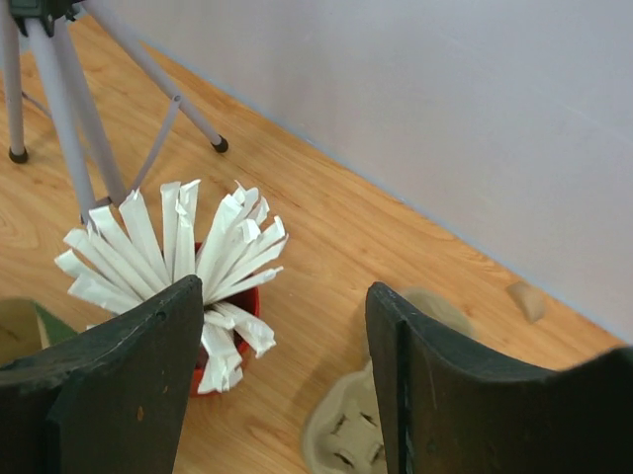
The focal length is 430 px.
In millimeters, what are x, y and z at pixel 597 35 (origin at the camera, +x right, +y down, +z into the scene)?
(222, -159, 339)

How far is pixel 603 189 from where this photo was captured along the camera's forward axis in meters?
0.430

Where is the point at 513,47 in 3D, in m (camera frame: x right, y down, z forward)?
(0.174, -0.167, 0.377)

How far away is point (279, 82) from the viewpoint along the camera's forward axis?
555 millimetres

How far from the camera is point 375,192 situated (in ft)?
1.951

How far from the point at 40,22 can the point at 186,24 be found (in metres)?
0.356

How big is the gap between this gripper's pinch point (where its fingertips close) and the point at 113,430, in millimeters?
79

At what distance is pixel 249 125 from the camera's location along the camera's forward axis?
23.78 inches

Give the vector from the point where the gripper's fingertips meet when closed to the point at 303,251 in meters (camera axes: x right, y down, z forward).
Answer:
(-0.005, 0.001, 0.384)

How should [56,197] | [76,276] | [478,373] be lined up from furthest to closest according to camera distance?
[56,197] → [76,276] → [478,373]

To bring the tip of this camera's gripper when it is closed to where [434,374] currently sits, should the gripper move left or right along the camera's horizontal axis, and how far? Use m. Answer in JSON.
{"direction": "right", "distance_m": 0.031}

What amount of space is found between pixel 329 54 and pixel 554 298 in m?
0.429

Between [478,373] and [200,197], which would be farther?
[200,197]

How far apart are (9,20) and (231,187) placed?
0.300 meters

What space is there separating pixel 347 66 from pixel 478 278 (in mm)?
316

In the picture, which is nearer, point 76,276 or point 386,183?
point 76,276

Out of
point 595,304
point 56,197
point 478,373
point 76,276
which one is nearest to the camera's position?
point 478,373

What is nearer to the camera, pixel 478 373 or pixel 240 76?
pixel 478 373

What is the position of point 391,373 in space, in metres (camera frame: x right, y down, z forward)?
(0.018, 0.033, 0.102)

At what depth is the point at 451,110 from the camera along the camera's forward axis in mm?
454

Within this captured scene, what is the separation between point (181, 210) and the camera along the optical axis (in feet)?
1.003

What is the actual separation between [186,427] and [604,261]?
1.616ft

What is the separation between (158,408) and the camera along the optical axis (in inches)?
3.92

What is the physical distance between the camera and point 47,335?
0.201 metres

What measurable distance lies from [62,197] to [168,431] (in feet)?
1.597

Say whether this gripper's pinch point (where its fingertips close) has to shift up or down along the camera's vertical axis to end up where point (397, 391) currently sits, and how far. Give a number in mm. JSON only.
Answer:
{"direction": "down", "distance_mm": 18}

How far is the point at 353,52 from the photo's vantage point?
46.4cm
